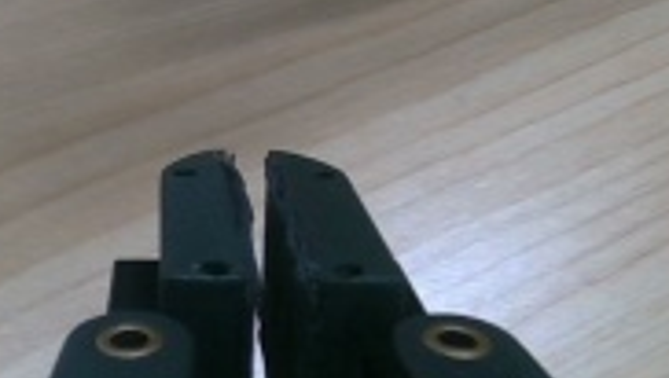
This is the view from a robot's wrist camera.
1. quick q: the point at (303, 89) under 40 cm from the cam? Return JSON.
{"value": true}
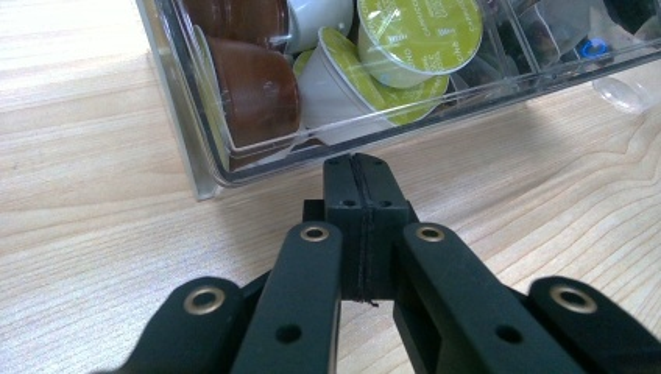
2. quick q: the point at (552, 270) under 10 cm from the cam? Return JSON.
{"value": false}
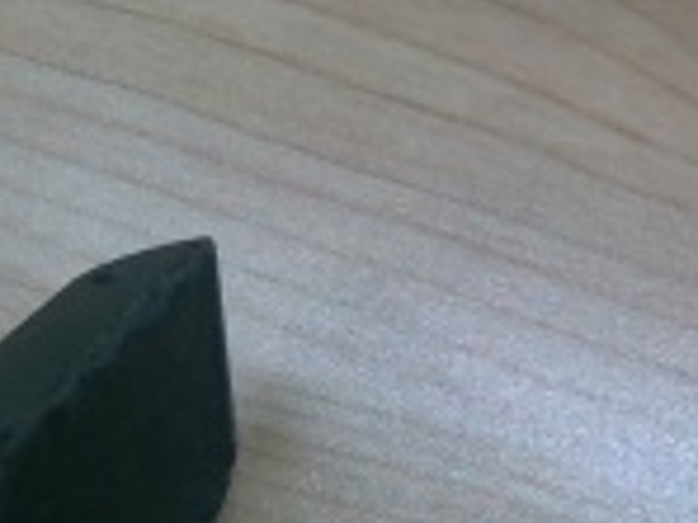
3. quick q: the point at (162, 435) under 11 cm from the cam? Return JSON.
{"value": true}
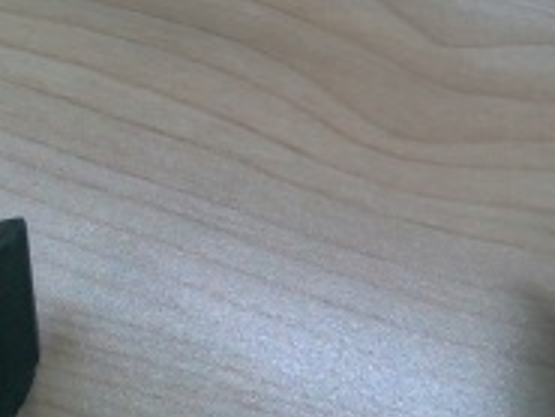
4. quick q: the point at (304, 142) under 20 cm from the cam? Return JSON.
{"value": true}
